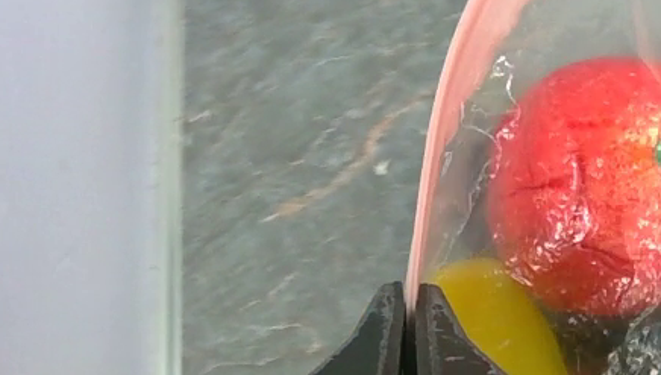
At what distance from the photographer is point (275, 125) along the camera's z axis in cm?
50.5

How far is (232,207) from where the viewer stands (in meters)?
0.509

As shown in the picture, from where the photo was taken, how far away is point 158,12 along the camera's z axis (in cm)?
64.1

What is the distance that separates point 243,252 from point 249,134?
0.302 feet

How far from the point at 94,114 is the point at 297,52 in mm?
203

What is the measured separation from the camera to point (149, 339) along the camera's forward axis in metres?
0.555

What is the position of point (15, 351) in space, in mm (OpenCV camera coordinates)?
(-221, 117, 492)

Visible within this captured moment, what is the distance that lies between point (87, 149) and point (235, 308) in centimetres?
20.6

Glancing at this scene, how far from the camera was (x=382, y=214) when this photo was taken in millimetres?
430

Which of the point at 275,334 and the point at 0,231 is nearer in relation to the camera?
the point at 275,334

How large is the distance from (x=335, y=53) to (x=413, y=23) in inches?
2.53

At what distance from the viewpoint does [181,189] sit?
1.794 feet

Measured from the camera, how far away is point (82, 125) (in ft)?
1.923

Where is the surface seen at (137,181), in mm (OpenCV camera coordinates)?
(-170, -5, 617)

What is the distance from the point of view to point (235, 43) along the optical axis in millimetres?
552

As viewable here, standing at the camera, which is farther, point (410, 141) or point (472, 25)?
point (410, 141)

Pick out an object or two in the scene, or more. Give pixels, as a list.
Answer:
- yellow citrus (494, 324)
- red ball-like fruit (616, 202)
- pink zipper (494, 20)

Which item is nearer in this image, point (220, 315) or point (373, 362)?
point (373, 362)
